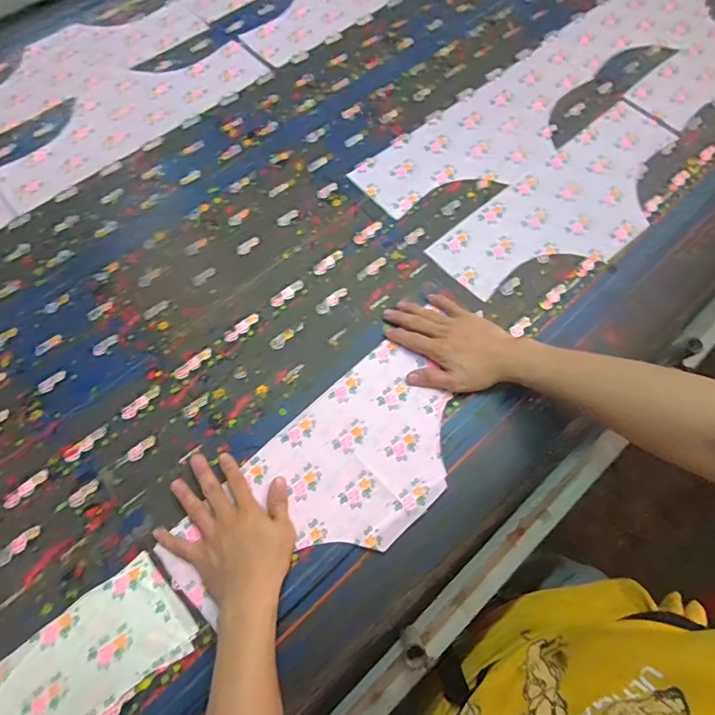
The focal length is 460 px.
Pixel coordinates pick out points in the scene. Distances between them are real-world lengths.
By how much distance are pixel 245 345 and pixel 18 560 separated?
34.1 centimetres

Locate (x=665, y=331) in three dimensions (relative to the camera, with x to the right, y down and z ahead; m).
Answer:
(0.473, -0.040, 0.674)

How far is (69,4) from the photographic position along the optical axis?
970 millimetres

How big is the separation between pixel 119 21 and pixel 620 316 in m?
1.036

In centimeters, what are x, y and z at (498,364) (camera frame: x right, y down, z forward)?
(16.4, 0.8, 51.8)

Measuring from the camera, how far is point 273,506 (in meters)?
0.516

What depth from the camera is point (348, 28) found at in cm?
85.6

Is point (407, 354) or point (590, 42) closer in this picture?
point (407, 354)

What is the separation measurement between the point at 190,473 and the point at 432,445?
28.4cm

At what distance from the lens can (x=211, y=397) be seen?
58.7 cm

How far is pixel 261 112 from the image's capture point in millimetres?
778

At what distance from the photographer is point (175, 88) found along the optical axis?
0.813 meters

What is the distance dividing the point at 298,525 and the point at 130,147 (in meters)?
0.661

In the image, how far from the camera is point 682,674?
0.278 meters

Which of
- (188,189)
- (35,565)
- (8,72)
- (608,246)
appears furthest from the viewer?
(8,72)

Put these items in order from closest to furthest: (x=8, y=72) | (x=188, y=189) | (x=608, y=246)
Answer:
(x=608, y=246), (x=188, y=189), (x=8, y=72)

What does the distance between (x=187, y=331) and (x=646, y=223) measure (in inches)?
26.32

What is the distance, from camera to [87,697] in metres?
0.468

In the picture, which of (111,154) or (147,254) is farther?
(111,154)

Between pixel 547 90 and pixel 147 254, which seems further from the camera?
pixel 547 90

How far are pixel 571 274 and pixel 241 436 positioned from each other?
1.603 ft

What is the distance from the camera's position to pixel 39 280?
0.680 m

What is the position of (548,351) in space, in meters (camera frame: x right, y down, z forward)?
(0.215, -0.006, 0.500)
